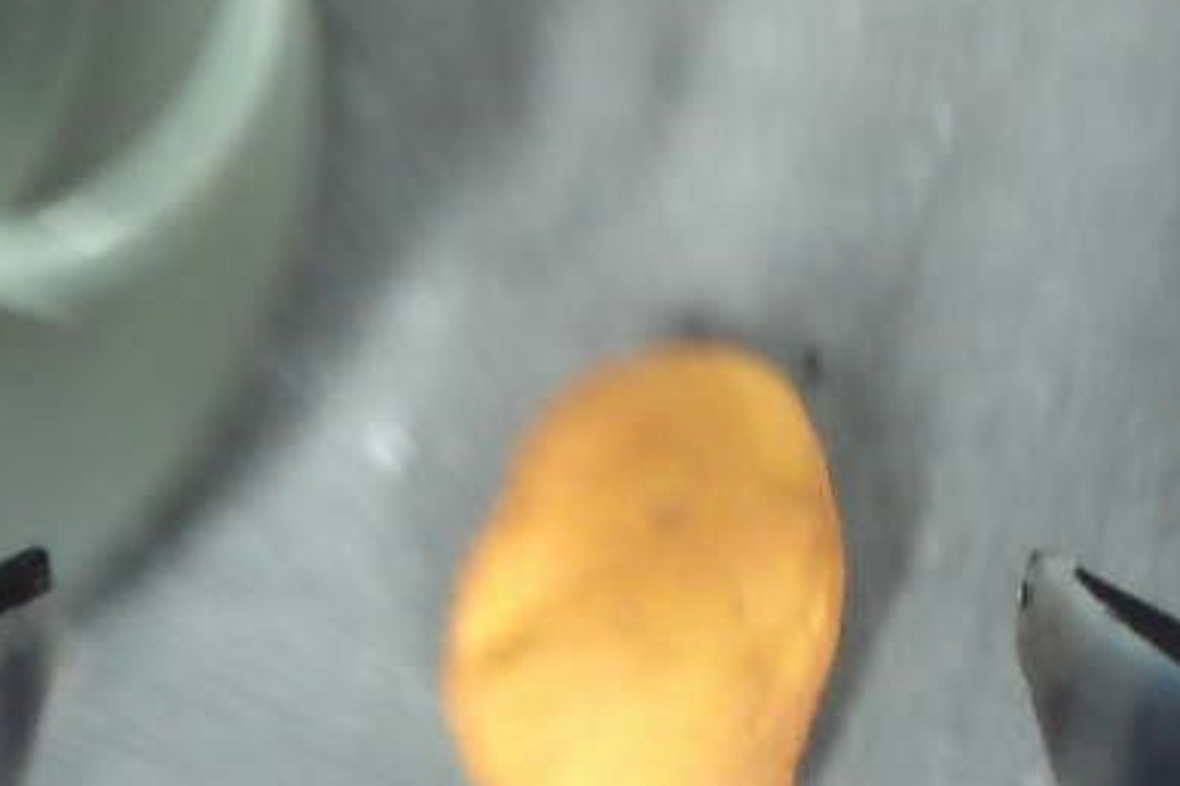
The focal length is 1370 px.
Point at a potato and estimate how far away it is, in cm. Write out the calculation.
Pixel: (655, 576)
Edges: (461, 574), (820, 685)
Size in the image = √((820 - 461)² + (685 - 574)²) = 376 px
Physical size ≈ 6.5 cm
Distance = focal length × physical size / size in the image = 1370 × 6.5 / 376 = 23.7 cm
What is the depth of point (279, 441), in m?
0.295
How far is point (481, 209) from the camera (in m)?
0.300
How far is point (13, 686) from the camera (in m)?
0.117
